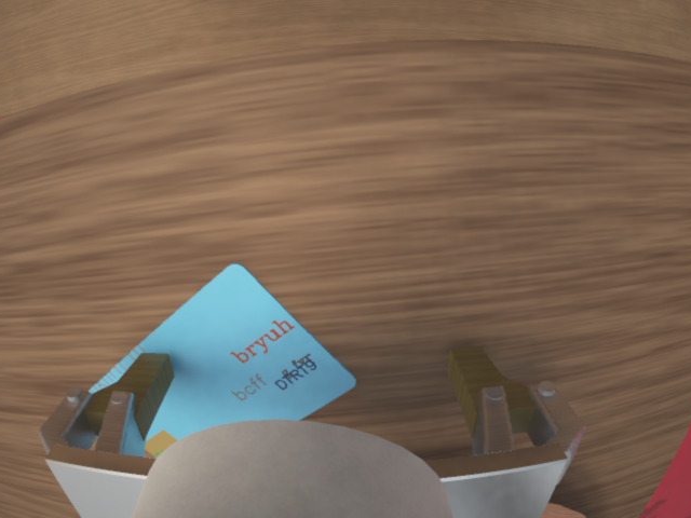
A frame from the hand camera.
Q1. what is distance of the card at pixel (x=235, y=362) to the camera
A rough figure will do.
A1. 13 centimetres.

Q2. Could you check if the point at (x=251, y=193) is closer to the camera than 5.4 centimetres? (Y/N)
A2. N.

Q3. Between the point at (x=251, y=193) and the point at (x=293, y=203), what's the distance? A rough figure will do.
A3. 1 centimetre.

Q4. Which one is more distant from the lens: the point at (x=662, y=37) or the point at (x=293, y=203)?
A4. The point at (x=662, y=37).

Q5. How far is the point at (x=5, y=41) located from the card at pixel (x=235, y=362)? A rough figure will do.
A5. 128 centimetres.

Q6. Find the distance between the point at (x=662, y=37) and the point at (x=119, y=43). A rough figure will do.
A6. 142 centimetres.

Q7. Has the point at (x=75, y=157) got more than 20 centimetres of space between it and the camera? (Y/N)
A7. N.

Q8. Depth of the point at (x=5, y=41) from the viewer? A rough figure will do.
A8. 81 centimetres.

